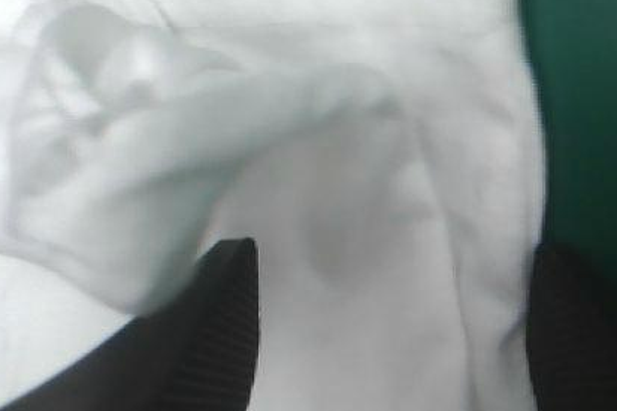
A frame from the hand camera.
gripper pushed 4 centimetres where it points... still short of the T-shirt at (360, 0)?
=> no
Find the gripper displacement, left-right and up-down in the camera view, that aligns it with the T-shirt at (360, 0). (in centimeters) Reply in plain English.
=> The move is 1 centimetre left and 4 centimetres up.
